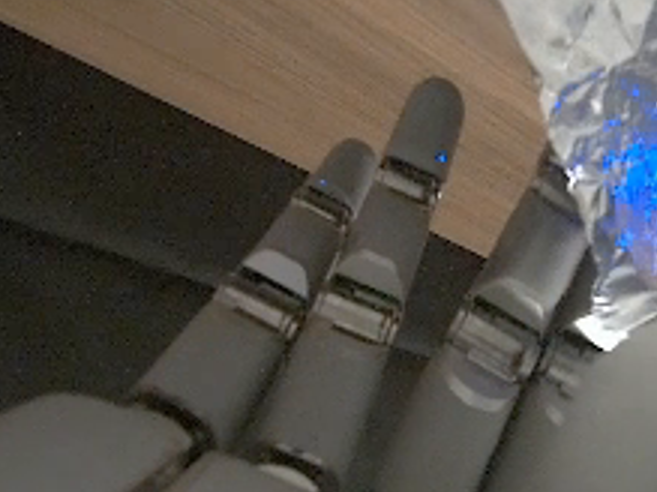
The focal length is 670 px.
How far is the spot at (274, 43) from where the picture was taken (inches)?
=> 11.5 in
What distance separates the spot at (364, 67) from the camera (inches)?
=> 11.1 in
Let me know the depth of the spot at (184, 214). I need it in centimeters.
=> 38.9 cm
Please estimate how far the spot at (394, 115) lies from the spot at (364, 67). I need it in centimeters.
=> 3.3 cm
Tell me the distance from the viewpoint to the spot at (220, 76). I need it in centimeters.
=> 34.0 cm
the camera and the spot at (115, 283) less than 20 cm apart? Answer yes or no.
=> No
